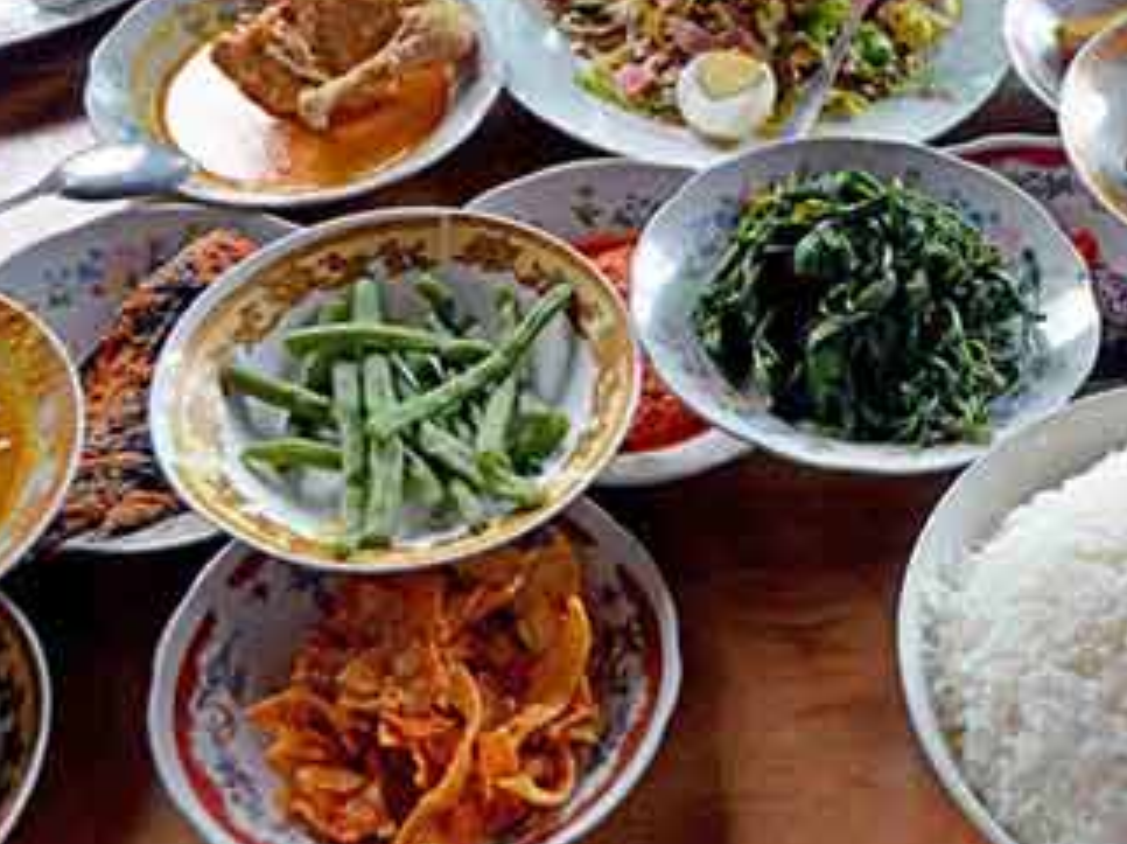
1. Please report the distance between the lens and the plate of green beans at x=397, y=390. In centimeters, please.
84.1 cm.
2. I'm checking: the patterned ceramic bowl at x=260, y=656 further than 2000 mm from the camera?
No.
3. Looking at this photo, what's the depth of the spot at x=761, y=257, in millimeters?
881 mm.
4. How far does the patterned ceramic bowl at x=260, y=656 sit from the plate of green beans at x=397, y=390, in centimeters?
10.0 cm.
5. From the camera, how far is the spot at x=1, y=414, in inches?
31.2 in.
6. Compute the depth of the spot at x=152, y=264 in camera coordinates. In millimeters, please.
910 mm.
